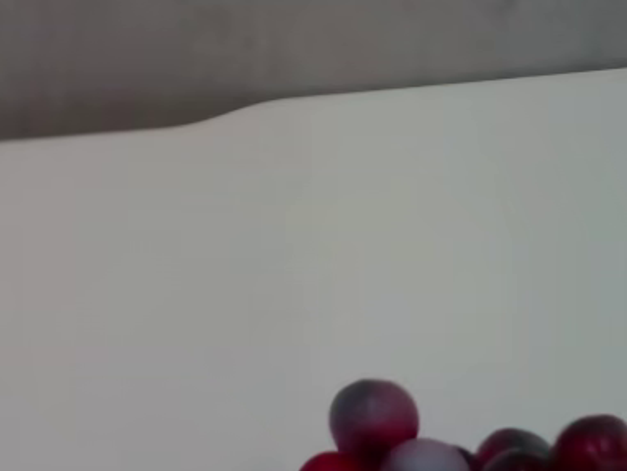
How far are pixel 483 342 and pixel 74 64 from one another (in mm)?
290

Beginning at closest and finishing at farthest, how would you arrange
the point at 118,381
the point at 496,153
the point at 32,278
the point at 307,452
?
the point at 307,452, the point at 118,381, the point at 32,278, the point at 496,153

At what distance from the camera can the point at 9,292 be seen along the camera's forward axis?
383mm

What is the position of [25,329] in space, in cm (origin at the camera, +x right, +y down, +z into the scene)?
(-10.5, 3.4, 36.1)

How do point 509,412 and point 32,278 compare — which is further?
point 32,278

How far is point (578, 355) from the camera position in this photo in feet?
1.056

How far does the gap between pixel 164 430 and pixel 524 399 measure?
0.110 metres

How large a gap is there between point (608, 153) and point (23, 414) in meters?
0.263

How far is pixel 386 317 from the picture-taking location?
13.66 inches

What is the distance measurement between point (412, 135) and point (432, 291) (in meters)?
0.125

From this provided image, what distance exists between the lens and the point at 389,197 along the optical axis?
1.374ft

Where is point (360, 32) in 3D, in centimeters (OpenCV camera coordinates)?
(2.4, -10.4, 50.5)

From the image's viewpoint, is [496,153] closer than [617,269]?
No

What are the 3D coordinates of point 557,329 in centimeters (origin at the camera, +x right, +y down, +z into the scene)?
(8.1, 3.1, 33.4)

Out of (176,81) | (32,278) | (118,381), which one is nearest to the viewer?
(118,381)

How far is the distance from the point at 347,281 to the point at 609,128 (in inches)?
6.21

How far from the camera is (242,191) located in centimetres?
43.6

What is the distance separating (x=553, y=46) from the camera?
506 mm

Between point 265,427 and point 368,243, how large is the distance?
108 mm

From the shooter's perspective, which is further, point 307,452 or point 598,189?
point 598,189

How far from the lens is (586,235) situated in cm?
38.1

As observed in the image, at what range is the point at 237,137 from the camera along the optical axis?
1.584ft

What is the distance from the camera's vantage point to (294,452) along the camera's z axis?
294mm
